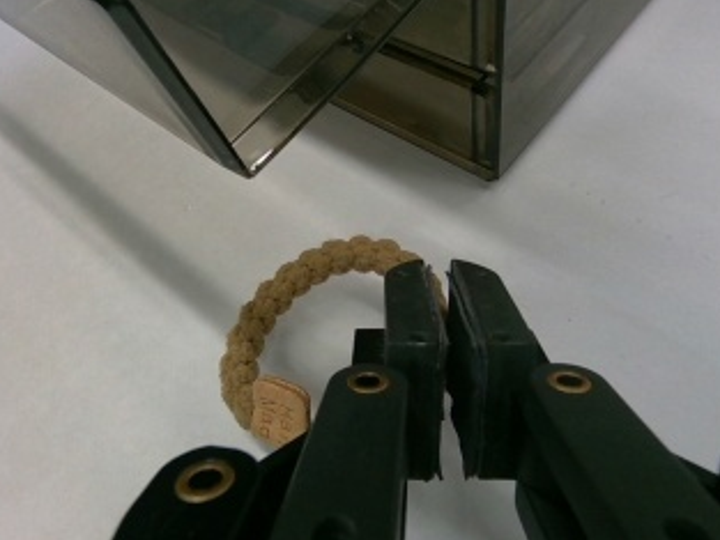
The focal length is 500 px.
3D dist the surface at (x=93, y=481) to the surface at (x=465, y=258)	11 cm
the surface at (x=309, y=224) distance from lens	15 cm
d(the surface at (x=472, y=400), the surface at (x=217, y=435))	7 cm
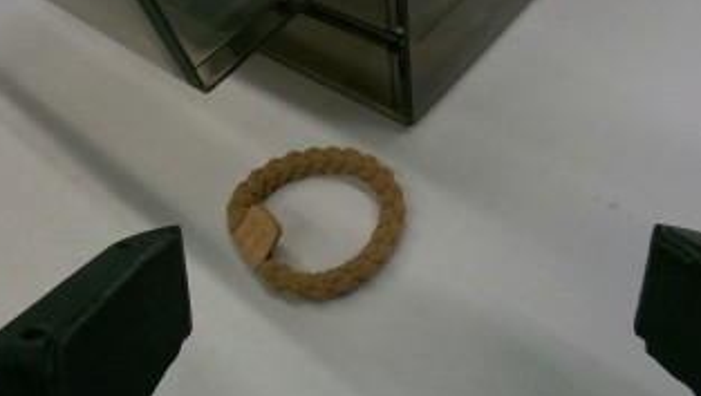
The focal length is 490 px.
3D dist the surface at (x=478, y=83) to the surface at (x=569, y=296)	9 cm
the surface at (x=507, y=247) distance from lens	14 cm
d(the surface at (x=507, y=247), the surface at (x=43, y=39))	24 cm
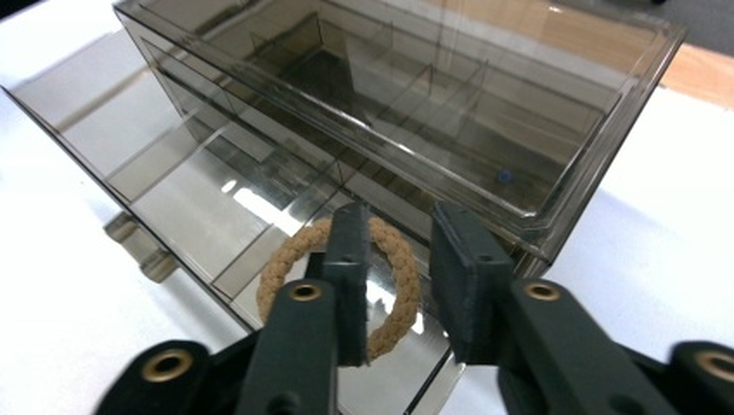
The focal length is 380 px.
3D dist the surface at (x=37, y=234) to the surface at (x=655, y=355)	36 cm
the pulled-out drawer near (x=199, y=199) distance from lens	25 cm
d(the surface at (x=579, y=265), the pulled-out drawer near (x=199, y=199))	24 cm
